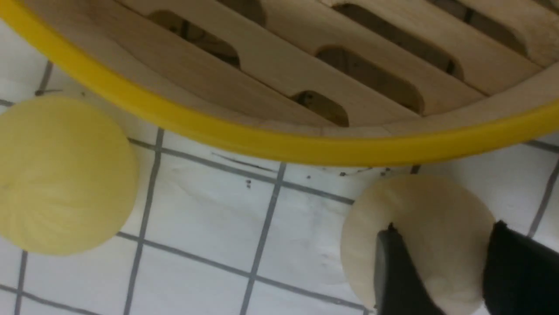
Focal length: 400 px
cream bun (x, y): (436,210)
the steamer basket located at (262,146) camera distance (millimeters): 88
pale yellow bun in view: Yes.
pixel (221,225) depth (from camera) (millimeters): 158
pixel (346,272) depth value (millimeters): 135
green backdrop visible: No.
